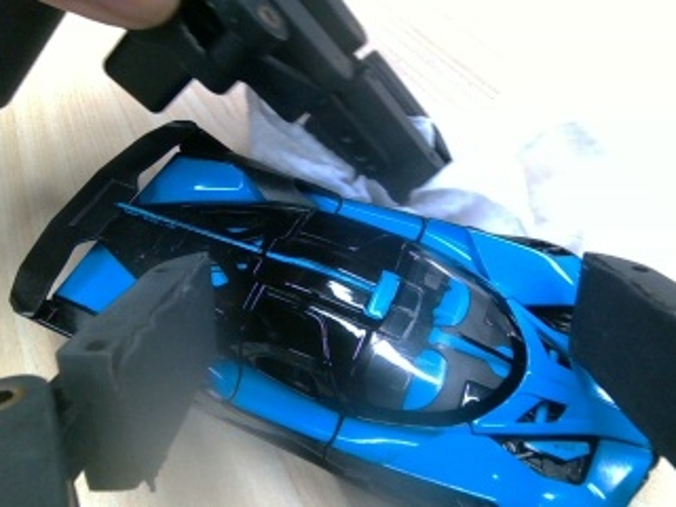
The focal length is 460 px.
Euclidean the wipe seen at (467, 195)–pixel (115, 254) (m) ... 0.091
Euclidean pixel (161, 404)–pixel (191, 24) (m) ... 0.071
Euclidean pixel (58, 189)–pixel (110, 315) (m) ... 0.137
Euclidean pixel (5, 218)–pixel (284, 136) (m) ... 0.118
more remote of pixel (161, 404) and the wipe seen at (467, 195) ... wipe seen at (467, 195)
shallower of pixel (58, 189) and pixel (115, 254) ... pixel (115, 254)
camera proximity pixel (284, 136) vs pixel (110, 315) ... pixel (110, 315)
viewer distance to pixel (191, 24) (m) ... 0.091
